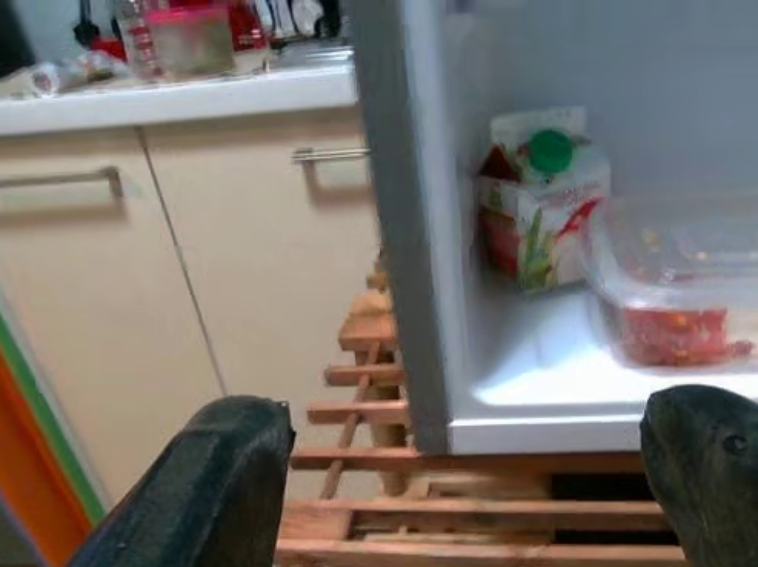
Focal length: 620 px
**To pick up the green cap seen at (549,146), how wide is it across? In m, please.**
Just about 0.027 m.

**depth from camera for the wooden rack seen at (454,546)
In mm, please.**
Roughly 305 mm.

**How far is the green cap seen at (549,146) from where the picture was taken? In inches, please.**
Around 15.6 in.

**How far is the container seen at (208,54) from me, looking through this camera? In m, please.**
Looks like 0.737 m.

